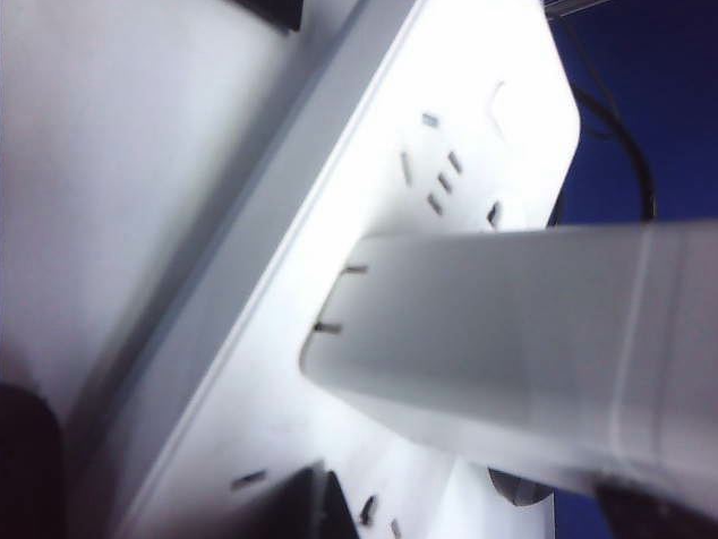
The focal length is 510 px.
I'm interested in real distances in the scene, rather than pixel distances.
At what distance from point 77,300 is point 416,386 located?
68 mm

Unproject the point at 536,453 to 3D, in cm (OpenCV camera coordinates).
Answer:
(2.8, 2.9, 8.2)

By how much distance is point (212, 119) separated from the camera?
0.417ft

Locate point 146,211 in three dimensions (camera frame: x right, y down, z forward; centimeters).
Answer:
(-4.6, -1.3, 11.3)

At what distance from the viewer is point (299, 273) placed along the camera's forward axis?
96mm

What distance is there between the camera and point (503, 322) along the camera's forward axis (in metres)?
0.080

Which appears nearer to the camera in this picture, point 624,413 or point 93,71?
point 624,413

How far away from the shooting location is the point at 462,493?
8.39 inches

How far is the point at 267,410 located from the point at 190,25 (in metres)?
0.092

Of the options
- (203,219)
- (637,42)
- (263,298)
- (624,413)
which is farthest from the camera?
(637,42)

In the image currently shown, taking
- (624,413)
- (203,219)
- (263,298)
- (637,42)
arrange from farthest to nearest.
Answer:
1. (637,42)
2. (203,219)
3. (263,298)
4. (624,413)

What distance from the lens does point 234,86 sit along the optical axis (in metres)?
0.133

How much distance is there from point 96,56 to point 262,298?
2.49 inches

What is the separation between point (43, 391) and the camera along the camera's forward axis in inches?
3.80

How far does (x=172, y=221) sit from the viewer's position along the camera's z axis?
4.63 inches

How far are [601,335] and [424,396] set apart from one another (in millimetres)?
28

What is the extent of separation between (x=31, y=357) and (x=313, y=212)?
5.8 centimetres

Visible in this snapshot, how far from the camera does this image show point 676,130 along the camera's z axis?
41.0 centimetres

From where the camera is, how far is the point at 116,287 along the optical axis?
0.107 metres

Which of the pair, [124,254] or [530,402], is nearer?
[530,402]

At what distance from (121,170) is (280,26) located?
0.065m

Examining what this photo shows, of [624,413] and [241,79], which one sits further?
[241,79]

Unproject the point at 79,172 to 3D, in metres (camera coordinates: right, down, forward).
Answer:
(-0.055, -0.019, 0.103)
